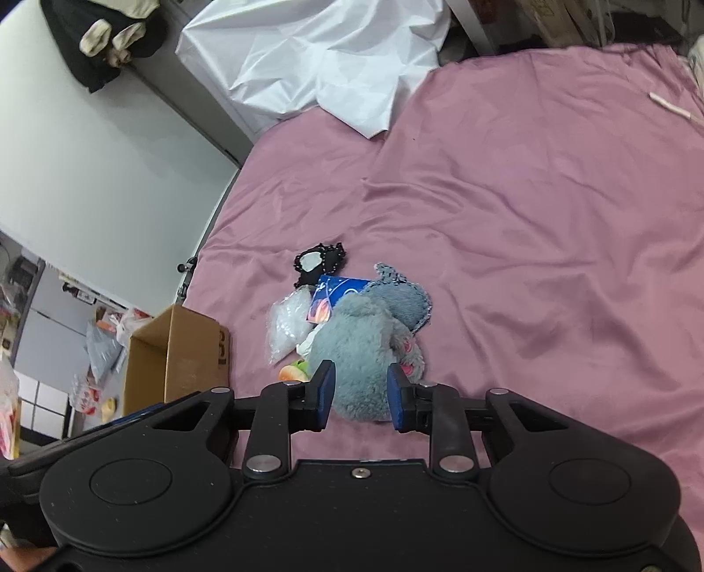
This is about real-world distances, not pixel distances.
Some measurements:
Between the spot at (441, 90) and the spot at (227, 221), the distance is 43 centimeters.
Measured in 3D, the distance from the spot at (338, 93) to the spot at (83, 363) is 255 centimeters.
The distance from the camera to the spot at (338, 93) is 52 centimeters.
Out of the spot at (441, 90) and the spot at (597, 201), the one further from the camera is the spot at (441, 90).
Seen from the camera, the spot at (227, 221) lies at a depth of 56 centimeters.
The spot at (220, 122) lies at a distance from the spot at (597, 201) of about 159 centimeters.
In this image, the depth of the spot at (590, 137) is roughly 26 centimeters.
